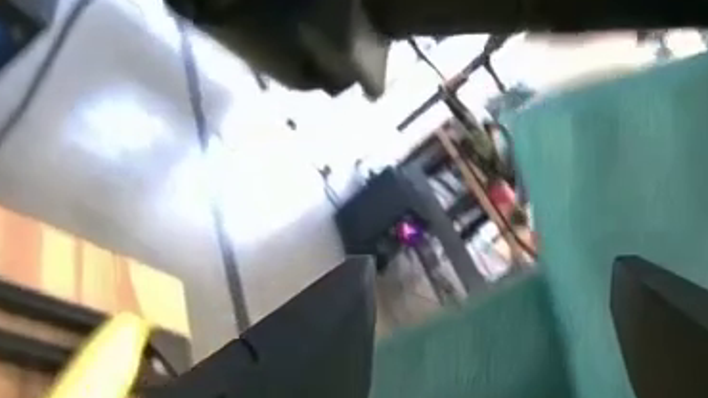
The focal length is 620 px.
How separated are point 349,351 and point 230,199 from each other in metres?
3.201

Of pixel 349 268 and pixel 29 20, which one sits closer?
pixel 349 268

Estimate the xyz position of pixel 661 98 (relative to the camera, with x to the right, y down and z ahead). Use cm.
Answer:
(7.6, -2.5, 14.4)

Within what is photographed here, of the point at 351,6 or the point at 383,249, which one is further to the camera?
the point at 383,249

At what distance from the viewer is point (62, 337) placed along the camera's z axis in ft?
2.119

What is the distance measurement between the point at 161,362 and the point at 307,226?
3.018m

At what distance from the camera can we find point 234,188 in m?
3.348

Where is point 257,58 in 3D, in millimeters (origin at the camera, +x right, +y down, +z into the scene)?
(-32, -48, 218)

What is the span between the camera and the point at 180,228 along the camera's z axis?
107.27 inches

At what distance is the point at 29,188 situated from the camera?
2.197 meters

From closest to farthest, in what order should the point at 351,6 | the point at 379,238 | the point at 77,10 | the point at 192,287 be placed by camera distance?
the point at 351,6 → the point at 192,287 → the point at 77,10 → the point at 379,238

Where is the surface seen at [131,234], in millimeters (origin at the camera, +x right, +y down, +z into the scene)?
(-806, 127, 2451)

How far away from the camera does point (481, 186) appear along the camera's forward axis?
3886mm

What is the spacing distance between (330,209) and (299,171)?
0.325 meters

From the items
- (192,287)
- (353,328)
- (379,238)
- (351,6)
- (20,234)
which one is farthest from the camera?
(379,238)

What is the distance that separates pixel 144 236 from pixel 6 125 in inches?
23.32

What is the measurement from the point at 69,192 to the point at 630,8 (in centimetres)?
241.0

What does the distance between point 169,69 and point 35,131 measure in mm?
1379

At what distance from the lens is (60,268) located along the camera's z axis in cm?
71.7

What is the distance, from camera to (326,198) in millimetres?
4272

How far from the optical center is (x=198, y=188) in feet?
10.044

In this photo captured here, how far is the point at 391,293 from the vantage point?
391.8cm

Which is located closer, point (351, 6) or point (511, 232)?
point (351, 6)
